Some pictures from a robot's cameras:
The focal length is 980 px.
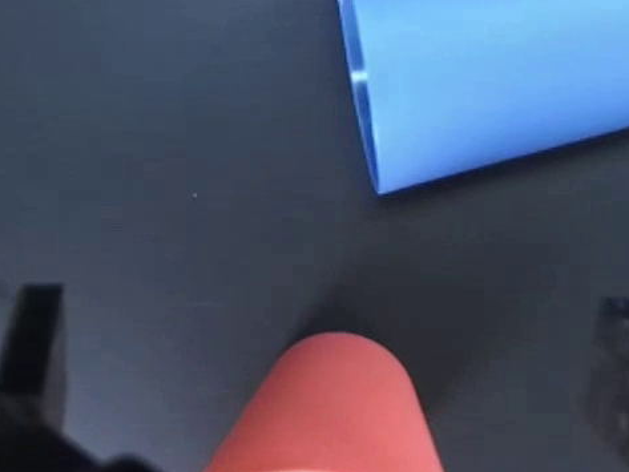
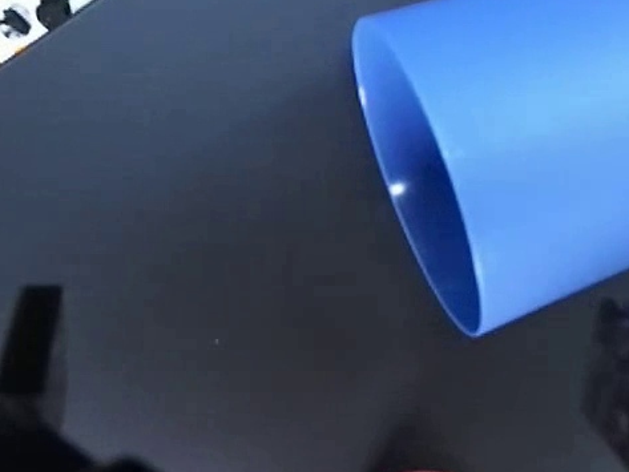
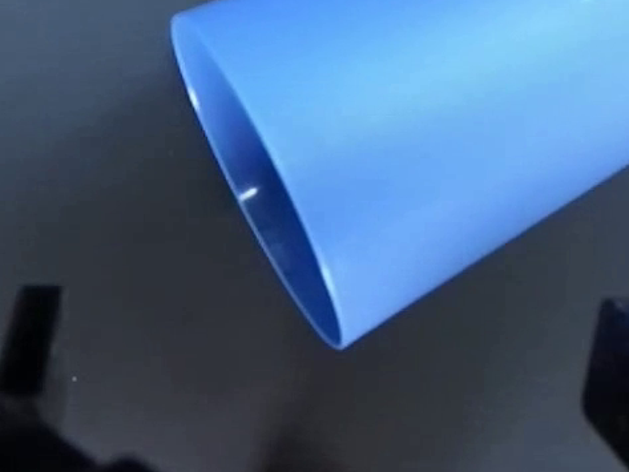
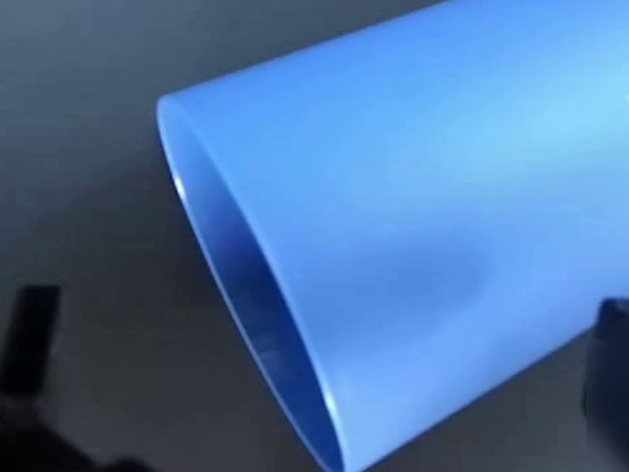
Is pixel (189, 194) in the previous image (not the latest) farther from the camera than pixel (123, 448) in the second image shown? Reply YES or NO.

NO

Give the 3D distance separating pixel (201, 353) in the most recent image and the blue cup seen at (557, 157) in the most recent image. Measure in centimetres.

~11 centimeters

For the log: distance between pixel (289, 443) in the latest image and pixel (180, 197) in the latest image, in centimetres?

~8 centimeters

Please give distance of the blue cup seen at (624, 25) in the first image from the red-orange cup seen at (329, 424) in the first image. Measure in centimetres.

~14 centimeters

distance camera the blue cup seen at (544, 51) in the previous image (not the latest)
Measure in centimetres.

~22 centimeters

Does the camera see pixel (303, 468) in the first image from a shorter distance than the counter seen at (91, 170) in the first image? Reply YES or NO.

YES

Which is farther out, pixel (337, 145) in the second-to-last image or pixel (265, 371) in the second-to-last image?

pixel (265, 371) in the second-to-last image

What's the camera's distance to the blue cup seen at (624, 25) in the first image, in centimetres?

~30 centimeters

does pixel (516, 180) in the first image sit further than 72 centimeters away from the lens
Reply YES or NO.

NO

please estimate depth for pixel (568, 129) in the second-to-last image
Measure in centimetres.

~22 centimeters

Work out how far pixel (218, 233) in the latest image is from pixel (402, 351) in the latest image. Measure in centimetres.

~7 centimeters

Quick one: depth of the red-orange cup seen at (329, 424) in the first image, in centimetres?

~28 centimeters

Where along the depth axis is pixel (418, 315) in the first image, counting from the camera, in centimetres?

~39 centimeters

